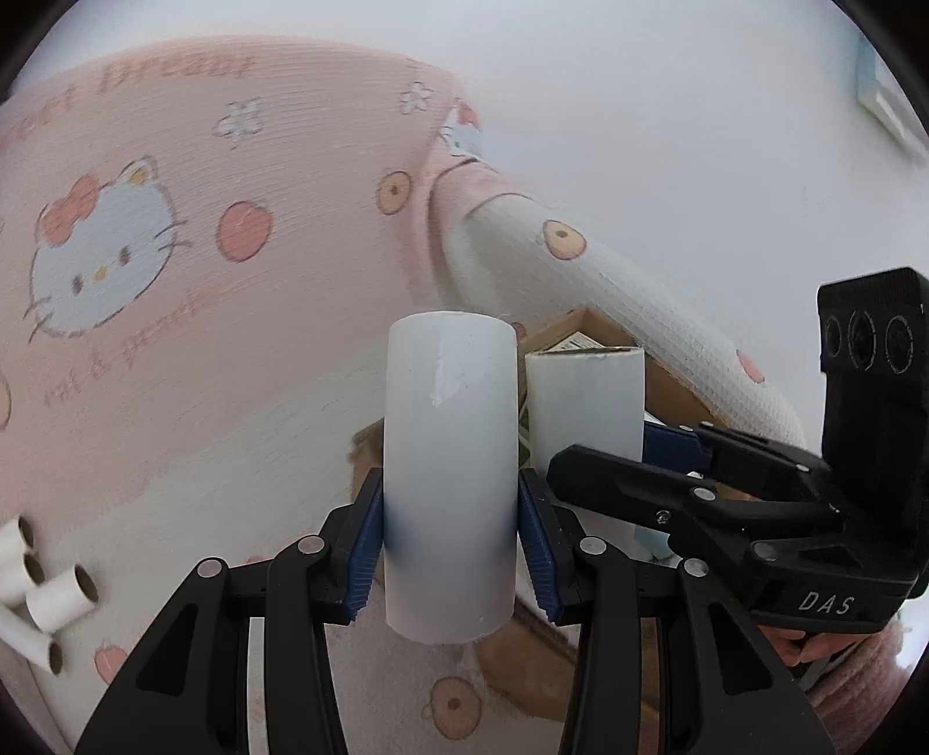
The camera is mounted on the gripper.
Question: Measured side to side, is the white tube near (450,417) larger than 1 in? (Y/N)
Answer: Y

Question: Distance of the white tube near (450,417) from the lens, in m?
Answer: approximately 0.102 m

